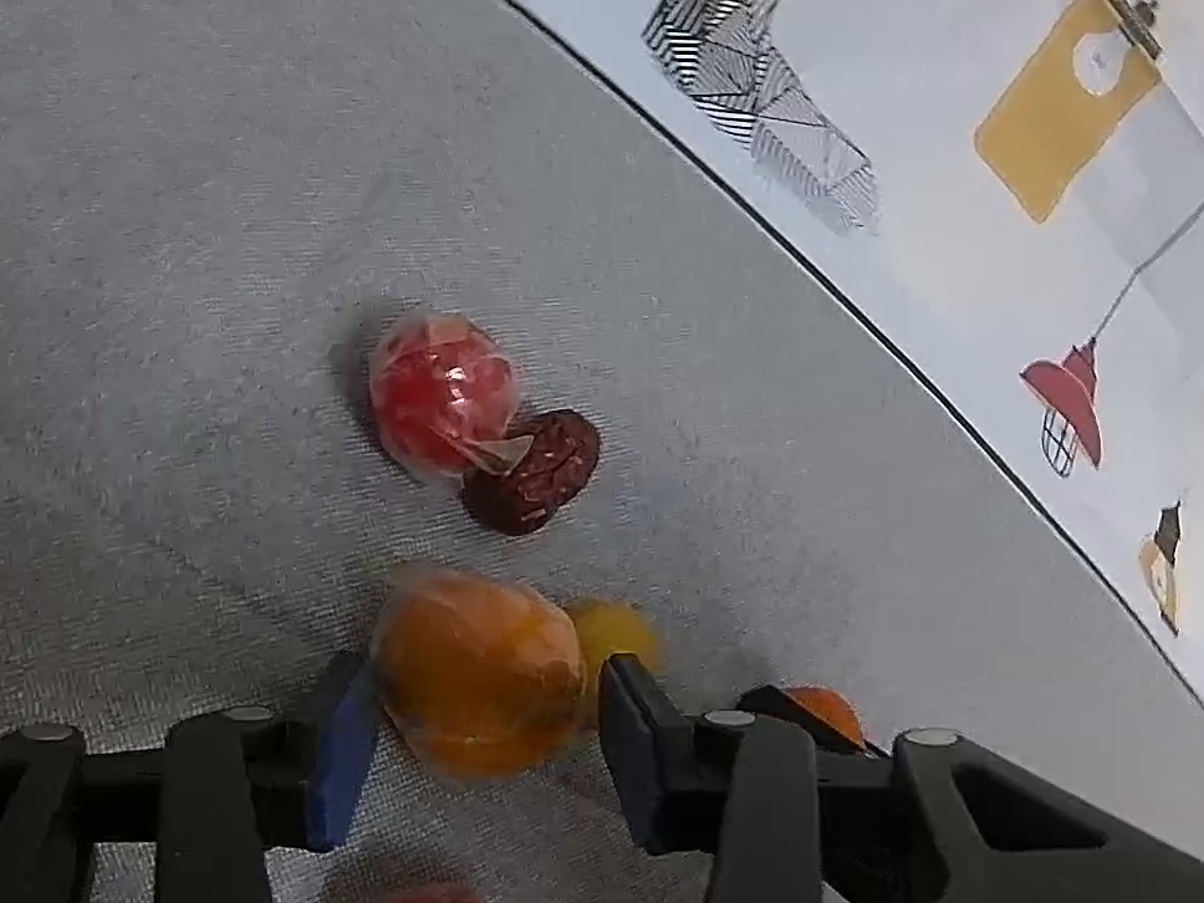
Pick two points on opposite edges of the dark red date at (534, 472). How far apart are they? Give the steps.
Real span ≈ 3.4 cm
Endpoints: (483, 526), (586, 418)
Span in pixels = sqrt((586 - 483)^2 + (526 - 418)^2) = 149 px
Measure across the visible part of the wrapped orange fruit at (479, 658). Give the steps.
Real span ≈ 3.5 cm
Endpoints: (479, 576), (479, 777)
Span in pixels = 777 - 576 = 201 px
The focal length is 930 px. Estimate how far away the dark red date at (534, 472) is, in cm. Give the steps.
Distance from the camera = focal length * real span / span in pixels = 930 * 3.4 / 149 = 21.2 cm
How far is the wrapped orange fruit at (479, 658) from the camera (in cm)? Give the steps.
Distance from the camera = focal length * real span / span in pixels = 930 * 3.5 / 201 = 16.2 cm
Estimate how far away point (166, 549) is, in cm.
16.5
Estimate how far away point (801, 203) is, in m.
0.326
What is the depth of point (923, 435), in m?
0.326
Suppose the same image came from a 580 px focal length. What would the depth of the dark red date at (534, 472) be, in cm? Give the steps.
Distance from the camera = focal length * real span / span in pixels = 580 * 3.4 / 149 = 13.2 cm
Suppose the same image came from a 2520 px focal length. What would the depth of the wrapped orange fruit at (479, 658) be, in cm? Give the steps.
Distance from the camera = focal length * real span / span in pixels = 2520 * 3.5 / 201 = 43.9 cm
